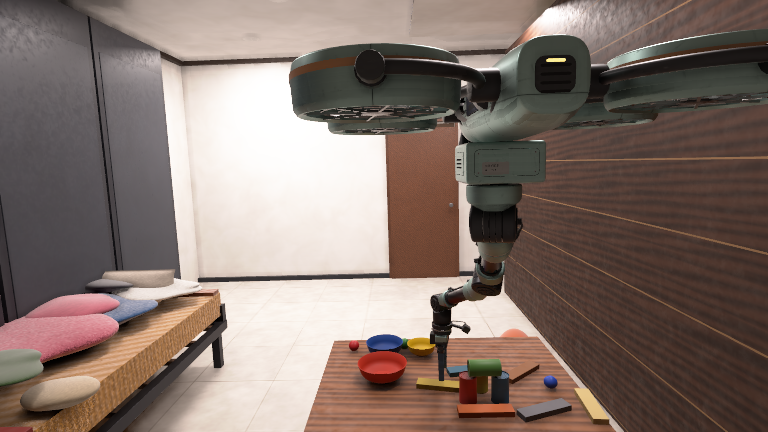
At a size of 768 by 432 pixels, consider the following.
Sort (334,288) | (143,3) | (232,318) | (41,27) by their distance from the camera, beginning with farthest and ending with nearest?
(334,288), (232,318), (143,3), (41,27)

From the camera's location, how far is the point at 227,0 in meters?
3.621

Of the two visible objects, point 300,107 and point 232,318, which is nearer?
point 300,107

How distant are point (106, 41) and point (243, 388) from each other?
2780mm

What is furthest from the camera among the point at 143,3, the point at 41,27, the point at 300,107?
the point at 143,3

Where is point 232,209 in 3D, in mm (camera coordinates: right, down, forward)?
(-2088, -90, 5834)

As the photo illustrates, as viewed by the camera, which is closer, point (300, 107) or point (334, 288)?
point (300, 107)

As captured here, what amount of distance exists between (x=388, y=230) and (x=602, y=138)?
3.471 m

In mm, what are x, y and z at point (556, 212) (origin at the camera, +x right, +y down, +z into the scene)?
(1372, -28, 3366)

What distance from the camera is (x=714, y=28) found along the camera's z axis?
5.489ft

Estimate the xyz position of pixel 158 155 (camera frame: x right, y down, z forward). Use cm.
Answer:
(-204.5, -54.9, 383.7)

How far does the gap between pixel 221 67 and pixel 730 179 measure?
5592mm

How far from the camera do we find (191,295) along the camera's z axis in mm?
3267

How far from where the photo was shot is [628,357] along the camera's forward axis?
236.8cm

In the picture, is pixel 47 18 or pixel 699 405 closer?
pixel 699 405

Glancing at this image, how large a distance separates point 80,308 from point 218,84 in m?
3.933

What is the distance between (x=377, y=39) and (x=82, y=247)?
11.867 ft

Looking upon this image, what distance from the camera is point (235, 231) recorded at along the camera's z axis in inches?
231.15

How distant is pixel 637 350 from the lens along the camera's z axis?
2.277 metres

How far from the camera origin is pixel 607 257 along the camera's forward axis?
2572mm

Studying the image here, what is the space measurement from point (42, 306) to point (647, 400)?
3.414 metres

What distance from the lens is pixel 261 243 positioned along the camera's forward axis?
19.304 ft

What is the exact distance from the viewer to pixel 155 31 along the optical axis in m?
4.371
